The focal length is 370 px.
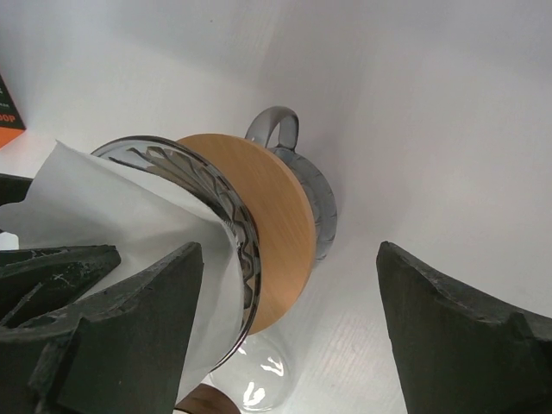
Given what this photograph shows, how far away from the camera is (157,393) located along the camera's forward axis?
0.100 m

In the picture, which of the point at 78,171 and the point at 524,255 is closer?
the point at 78,171

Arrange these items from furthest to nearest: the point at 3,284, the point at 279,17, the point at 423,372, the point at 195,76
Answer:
1. the point at 195,76
2. the point at 279,17
3. the point at 3,284
4. the point at 423,372

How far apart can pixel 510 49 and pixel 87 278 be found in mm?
293

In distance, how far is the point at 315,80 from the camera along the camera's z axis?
0.293 m

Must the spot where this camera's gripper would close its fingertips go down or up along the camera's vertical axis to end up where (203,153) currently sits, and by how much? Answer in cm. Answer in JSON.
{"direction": "up", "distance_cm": 4.7}

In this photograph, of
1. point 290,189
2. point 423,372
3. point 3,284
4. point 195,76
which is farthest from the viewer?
point 195,76

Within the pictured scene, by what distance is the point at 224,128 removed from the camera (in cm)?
32.4

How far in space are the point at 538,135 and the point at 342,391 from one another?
0.252 metres

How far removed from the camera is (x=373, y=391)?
30.7 centimetres

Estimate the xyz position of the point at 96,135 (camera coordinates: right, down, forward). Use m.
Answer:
(-0.176, -0.070, 0.372)

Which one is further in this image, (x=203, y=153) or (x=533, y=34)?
(x=533, y=34)

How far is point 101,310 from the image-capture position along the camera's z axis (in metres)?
0.082

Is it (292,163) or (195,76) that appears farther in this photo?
(195,76)

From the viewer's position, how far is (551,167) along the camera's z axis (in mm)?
245

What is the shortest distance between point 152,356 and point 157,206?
0.284ft

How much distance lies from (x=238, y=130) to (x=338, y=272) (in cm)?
14.6

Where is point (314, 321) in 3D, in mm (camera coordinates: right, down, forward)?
(33, 98, 317)

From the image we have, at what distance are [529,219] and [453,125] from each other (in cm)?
8.5

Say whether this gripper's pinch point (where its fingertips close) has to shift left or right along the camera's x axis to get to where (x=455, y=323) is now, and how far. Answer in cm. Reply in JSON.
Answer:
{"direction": "right", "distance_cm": 3.3}

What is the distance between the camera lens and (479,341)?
0.068 metres

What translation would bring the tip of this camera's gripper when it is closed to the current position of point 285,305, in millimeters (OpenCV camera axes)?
(0, 38, 59)

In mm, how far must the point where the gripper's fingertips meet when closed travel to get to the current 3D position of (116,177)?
79

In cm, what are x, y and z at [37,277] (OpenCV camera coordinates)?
(-9.6, 2.8, 15.3)

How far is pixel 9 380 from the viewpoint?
5.2 centimetres

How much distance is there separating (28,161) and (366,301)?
37.7cm

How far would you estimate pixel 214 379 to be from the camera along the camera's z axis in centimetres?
36.0
